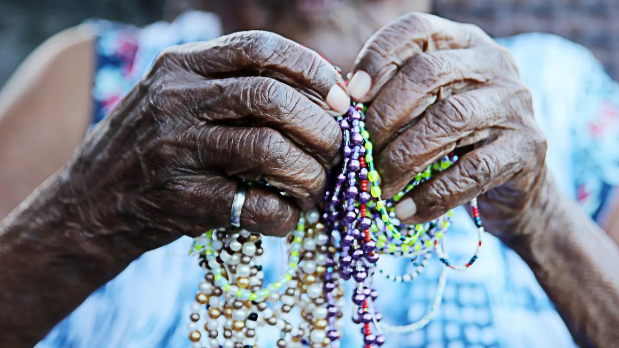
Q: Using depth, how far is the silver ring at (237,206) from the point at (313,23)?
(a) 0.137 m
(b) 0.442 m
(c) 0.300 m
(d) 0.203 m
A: d
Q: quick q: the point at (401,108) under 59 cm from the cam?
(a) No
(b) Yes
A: b
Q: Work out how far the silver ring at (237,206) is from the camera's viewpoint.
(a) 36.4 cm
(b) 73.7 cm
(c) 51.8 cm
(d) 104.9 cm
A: a
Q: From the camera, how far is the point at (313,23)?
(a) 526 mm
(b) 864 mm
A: a
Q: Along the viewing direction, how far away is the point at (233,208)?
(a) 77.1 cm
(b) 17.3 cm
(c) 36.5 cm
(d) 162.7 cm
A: c
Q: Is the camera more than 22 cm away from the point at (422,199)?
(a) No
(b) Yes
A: b
